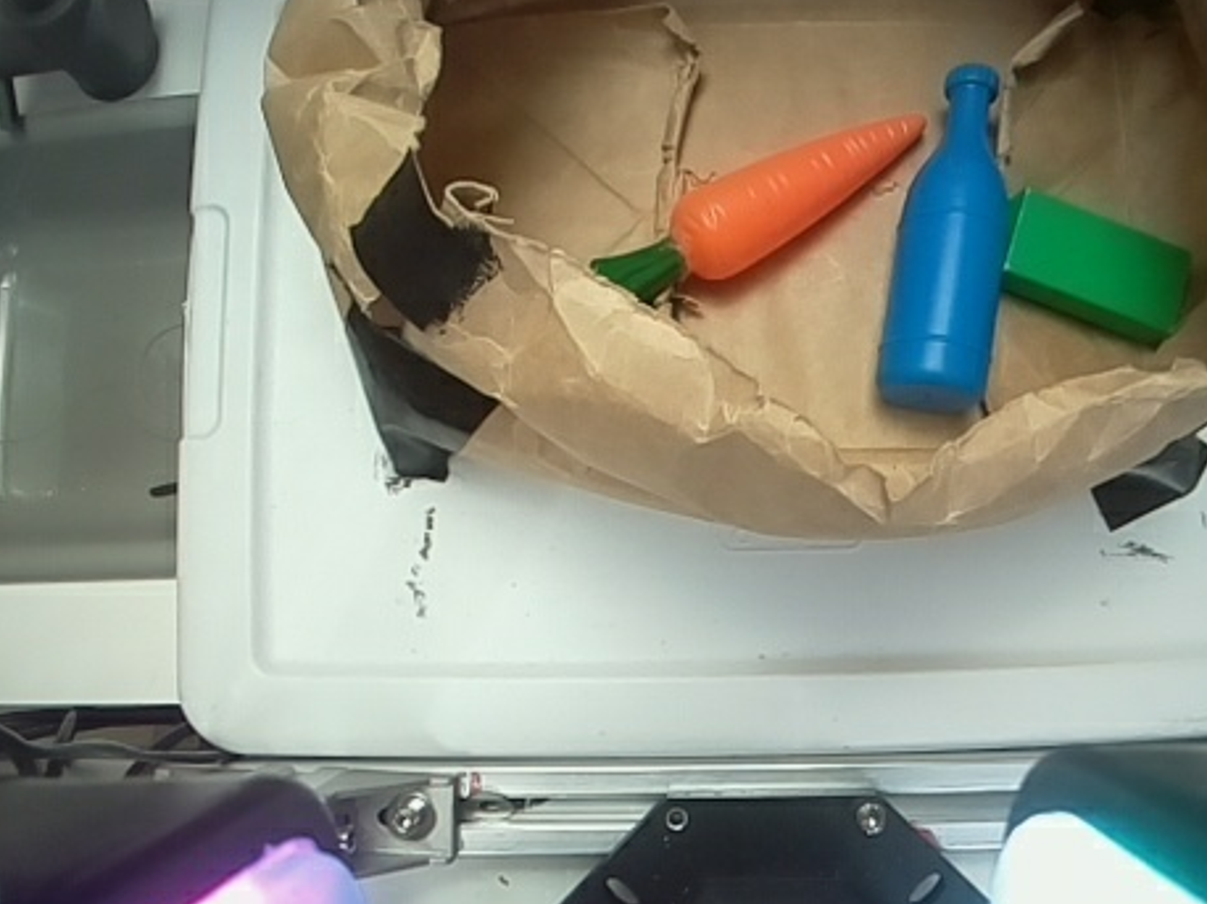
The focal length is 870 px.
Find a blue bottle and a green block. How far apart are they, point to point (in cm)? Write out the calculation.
Blue bottle: at (947, 246), depth ≈ 25.8 cm
Green block: at (1097, 270), depth ≈ 27.0 cm
Gap across the image ≈ 5.3 cm
Depth gap = 27.0 - 25.8 = 1.2 cm
Distance = √(gap across the image² + depth gap²) = √(5.3² + 1.2²) = 5.4 cm
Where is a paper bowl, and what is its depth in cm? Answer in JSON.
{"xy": [639, 394], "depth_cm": 17.0}
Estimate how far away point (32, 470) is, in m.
0.379
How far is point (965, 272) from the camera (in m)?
0.257
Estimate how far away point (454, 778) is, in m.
0.287
